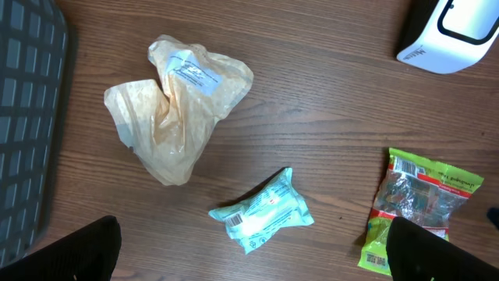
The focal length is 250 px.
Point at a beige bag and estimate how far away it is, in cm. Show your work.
Location: (165, 121)
Edge pixels: (135, 152), (205, 49)
Span in the image = sqrt((205 - 135)**2 + (152 - 49)**2) = 125 px
Actual span ~ 15.9 cm
Depth = focal length * actual span / span in the image = 250 * 15.9 / 125 = 31.8 cm
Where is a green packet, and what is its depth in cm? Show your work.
Location: (426, 187)
Edge pixels: (372, 206), (448, 229)
Span in the image = sqrt((448 - 372)**2 + (229 - 206)**2) = 79 px
Actual span ~ 11.9 cm
Depth = focal length * actual span / span in the image = 250 * 11.9 / 79 = 37.7 cm
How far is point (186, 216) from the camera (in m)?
0.375
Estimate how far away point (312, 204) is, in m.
0.385
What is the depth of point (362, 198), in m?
0.390
